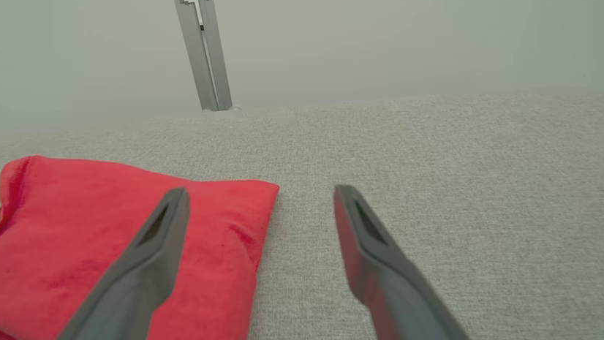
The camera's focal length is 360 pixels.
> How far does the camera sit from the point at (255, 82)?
Roughly 783 mm from the viewpoint.
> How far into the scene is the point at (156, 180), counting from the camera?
It's about 256 mm away.
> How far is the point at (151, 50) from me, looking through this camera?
About 740 mm.
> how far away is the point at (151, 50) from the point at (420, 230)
roughly 695 mm
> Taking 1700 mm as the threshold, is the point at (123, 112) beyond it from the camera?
no
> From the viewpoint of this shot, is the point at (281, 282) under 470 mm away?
yes
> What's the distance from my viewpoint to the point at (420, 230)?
The camera is 259 mm from the point at (420, 230).
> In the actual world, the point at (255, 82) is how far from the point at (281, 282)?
About 620 mm apart.
